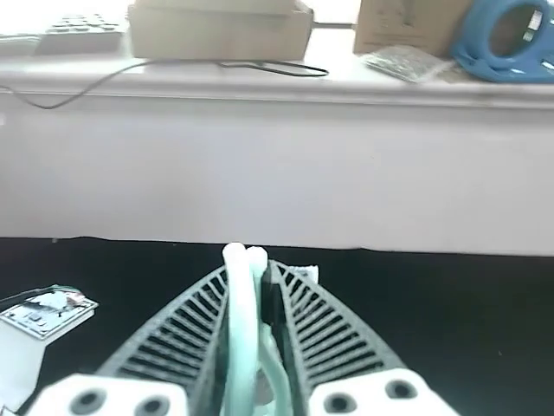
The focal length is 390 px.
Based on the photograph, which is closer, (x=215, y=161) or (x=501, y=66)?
(x=501, y=66)

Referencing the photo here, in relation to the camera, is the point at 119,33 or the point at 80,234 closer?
the point at 119,33

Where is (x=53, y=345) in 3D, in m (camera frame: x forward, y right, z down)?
(0.470, -0.280, 0.164)

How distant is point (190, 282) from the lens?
1.783 ft

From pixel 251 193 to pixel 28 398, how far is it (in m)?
0.34

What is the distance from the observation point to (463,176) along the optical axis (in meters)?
0.50

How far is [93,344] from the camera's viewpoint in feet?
1.55

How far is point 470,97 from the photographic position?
1.405ft

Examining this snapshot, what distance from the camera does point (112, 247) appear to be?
0.59 m

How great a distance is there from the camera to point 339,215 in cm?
54.9

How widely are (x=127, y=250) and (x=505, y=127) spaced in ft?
1.76

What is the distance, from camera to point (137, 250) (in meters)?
0.59

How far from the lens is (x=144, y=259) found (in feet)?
1.89

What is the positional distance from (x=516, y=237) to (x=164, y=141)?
49.5 centimetres

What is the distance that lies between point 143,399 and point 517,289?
0.57 m

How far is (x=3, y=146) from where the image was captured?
20.27 inches

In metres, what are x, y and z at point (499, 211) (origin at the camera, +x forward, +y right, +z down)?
(0.529, 0.286, 0.004)

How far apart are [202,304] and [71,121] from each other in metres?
0.47

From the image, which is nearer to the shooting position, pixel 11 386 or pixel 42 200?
pixel 11 386

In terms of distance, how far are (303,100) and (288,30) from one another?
71mm

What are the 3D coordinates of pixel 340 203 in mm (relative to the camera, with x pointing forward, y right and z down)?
(537, 74, -7)
